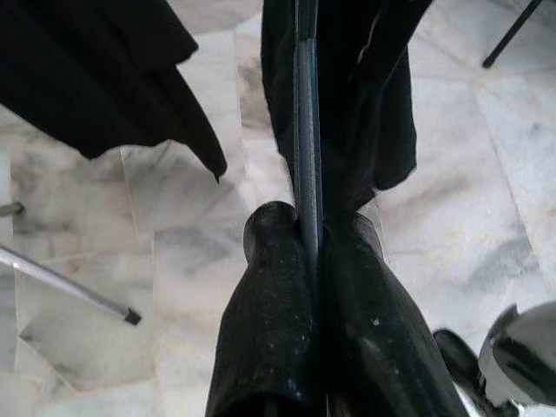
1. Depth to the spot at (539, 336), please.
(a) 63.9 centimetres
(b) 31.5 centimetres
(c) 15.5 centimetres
b
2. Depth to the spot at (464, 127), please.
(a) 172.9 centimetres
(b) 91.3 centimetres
b
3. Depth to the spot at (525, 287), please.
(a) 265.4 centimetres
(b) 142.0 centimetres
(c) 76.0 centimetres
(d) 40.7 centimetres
c
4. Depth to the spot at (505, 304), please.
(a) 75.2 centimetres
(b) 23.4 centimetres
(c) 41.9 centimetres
a
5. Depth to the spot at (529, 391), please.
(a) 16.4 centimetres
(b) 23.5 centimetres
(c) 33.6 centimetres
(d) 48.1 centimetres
c
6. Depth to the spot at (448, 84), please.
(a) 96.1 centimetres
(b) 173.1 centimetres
a
